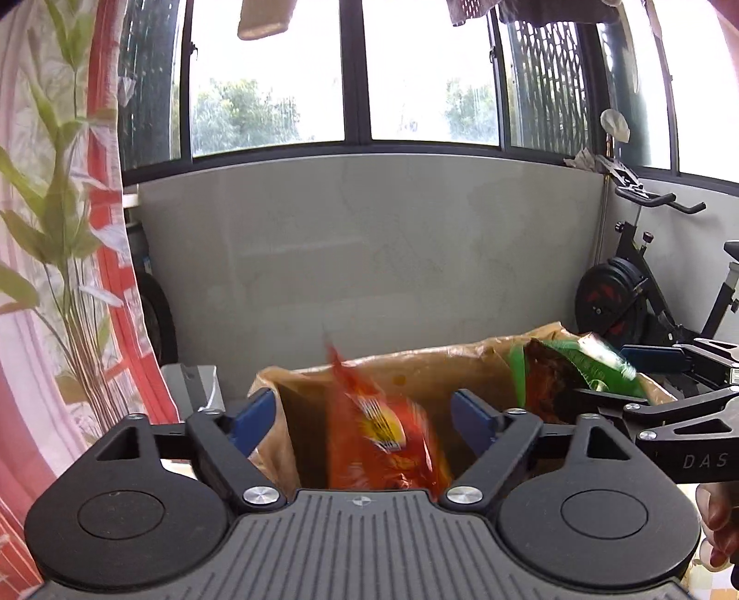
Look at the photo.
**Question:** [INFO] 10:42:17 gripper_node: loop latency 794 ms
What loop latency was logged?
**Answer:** 794 ms

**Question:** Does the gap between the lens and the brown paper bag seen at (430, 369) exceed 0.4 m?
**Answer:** No

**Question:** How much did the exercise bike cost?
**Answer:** Can't tell from the photo.

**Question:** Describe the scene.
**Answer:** A dark gripper is in front of an open brown paper bag with a red packet inside, and another gripper at the right holds a green packet. Behind them is a plain grey wall under a row of windows, with an exercise bike on the right. A curtain with a leafy print hangs on the left.

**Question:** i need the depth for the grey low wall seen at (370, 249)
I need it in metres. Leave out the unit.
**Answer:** 1.36

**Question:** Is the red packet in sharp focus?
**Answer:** No, it's motion-blurred.

